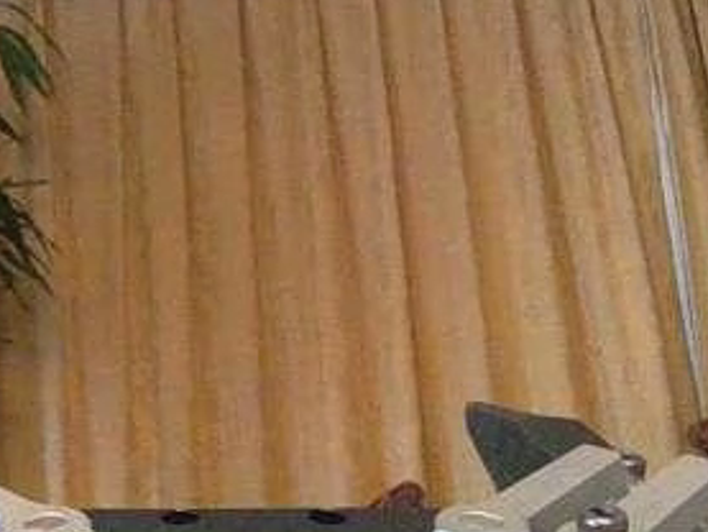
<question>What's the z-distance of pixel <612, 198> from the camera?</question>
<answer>2.55 m</answer>
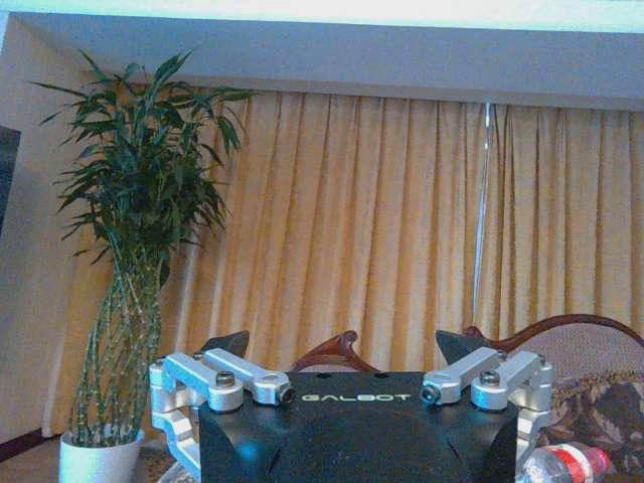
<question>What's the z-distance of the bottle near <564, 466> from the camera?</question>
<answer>0.50 m</answer>
